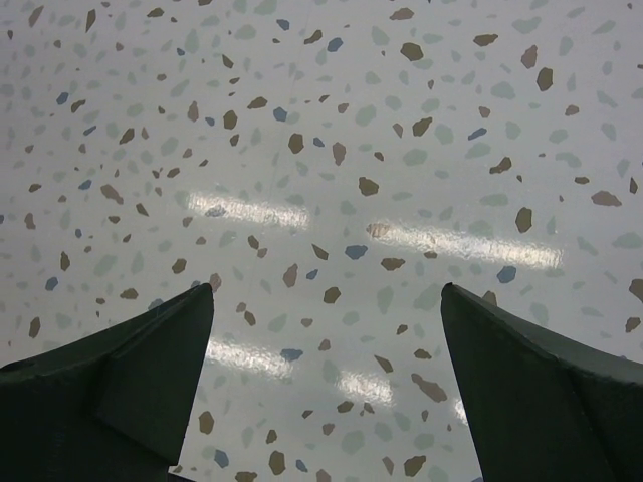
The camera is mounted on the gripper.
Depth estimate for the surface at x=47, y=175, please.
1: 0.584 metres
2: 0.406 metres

2: 0.406 metres

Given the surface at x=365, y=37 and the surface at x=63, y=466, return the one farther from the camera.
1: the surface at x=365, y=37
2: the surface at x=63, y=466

1: the surface at x=365, y=37

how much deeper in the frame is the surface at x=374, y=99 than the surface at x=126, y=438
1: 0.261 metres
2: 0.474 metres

1: 0.261 metres

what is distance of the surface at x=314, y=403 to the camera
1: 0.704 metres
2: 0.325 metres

2: 0.325 metres

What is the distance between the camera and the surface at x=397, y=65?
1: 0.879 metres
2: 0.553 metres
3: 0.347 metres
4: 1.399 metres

3: 0.347 metres

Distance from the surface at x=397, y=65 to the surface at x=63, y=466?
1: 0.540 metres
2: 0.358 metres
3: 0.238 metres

2: 0.358 metres

